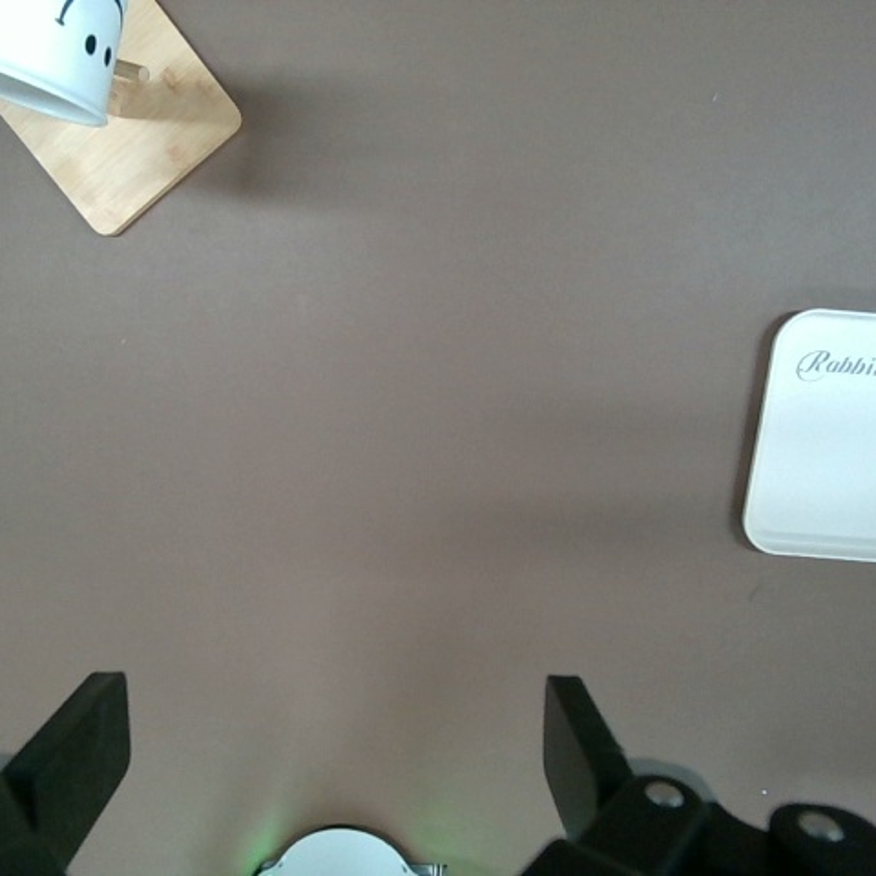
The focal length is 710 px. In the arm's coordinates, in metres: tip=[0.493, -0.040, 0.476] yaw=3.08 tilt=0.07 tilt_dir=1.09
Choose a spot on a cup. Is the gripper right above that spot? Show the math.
Cup: pixel (37, 53)
Where the gripper would land: (386, 433)
Gap right in the image ≈ -0.153 m
Gap up in the image ≈ 0.220 m
Image right, in the arm's axes = (cos(yaw), sin(yaw)) = (cos(3.08), sin(3.08)) = (-0.998, 0.062)
Image up, in the arm's axes = (-sin(yaw), cos(yaw)) = (-0.062, -0.998)
Move = gap right × image right + gap up × image up = -0.153 × (-0.998, 0.062) + 0.220 × (-0.062, -0.998) = (0.139, -0.229) m
Goal = tip + move = (0.493, -0.040) + (0.139, -0.229) = (0.632, -0.269) m
Distance to move = √(0.139² + (-0.229)²) = 0.268 m
Lined up (within 0.02 m)? 0.268 ≥ 0.02, so no
